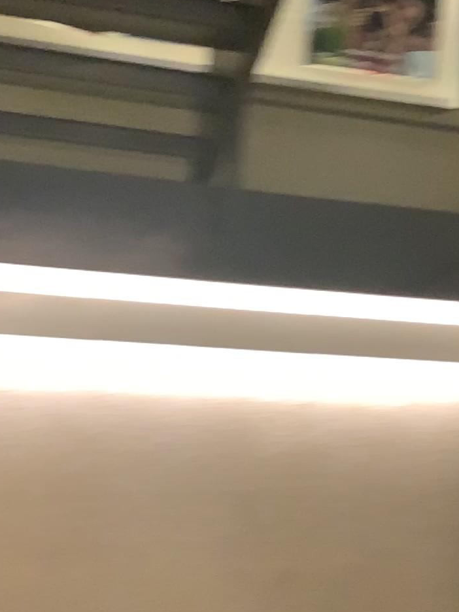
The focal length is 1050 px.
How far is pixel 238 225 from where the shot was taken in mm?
4005

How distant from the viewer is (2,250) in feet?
12.6

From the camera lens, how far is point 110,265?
3.93 meters

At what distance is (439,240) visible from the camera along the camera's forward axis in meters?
4.20

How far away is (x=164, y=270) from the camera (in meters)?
3.98

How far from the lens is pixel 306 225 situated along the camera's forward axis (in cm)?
407

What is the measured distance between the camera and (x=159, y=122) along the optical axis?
148 inches

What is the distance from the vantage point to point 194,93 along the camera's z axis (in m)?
3.66
